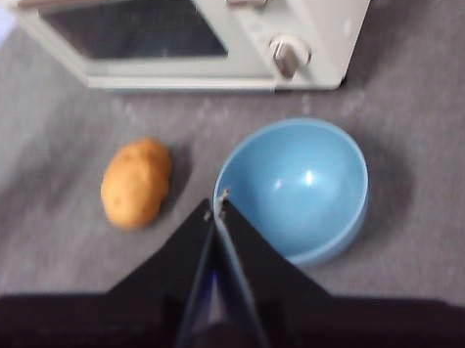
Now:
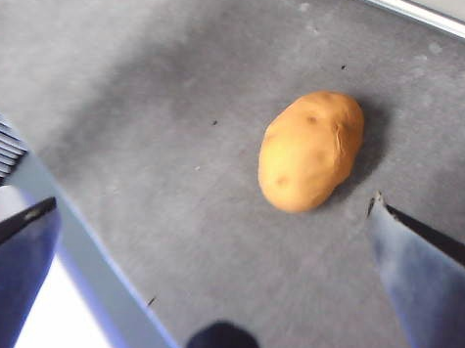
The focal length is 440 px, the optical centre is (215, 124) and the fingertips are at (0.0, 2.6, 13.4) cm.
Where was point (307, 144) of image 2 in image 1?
[126, 172]
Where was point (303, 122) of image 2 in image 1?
[123, 160]
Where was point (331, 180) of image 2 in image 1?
[151, 192]
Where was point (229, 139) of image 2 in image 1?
[90, 207]
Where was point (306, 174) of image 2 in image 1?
[130, 190]
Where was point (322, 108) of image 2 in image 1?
[134, 148]
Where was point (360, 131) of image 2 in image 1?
[167, 160]
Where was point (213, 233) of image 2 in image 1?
[87, 276]
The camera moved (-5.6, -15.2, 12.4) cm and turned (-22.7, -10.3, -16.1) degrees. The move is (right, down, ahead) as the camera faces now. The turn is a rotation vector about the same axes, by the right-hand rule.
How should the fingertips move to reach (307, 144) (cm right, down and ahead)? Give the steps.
Match in image 1: (126, 172)
Lens distortion: small
With the camera's turn undone = (126, 172) rotated by (22.7, 10.3, 16.1) degrees = (219, -20)
Disparity in y = -20 - 144 = -164 px
Pixels from centre = -20 - 124 = -144 px
Depth = (focal length × move down - pixels from centre × move ahead) / disparity = (440 × (-15.2) - (-144) × 12.4) / (-164) = (-6688 - (-1785.6)) / (-164) = -4902.4 / (-164) = 29.9 cm
Right of the camera = (x - centre x) × depth / focal length = (307 - 215) × 29.9 / 440 = 6.3 cm
Down from the camera = (y - centre y) × depth / focal length = (144 - 124) × 29.9 / 440 = 1.4 cm
Offset = (right, down, depth) - fingertips = (6.3, 1.4, 29.9) - (0.0, 2.6, 13.4) = (6.3, -1.2, 16.5) cm
Between the fingers? no
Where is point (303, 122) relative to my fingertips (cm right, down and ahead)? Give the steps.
Match in image 1: (123, 160)
Lens distortion: small
With the camera's turn undone = (123, 160) rotated by (22.7, 10.3, 16.1) degrees = (219, -33)
Disparity in y = -33 - 122 = -155 px
Pixels from centre = -33 - 124 = -157 px
Depth = (focal length × move down - pixels from centre × move ahead) / disparity = (440 × (-15.2) - (-157) × 12.4) / (-155) = (-6688 - (-1946.8)) / (-155) = -4741.2 / (-155) = 30.6 cm
Right of the camera = (x - centre x) × depth / focal length = (303 - 215) × 30.6 / 440 = 6.1 cm
Down from the camera = (y - centre y) × depth / focal length = (122 - 124) × 30.6 / 440 = -0.1 cm
Offset = (right, down, depth) - fingertips = (6.1, -0.1, 30.6) - (0.0, 2.6, 13.4) = (6.1, -2.7, 17.2) cm
Between the fingers? no
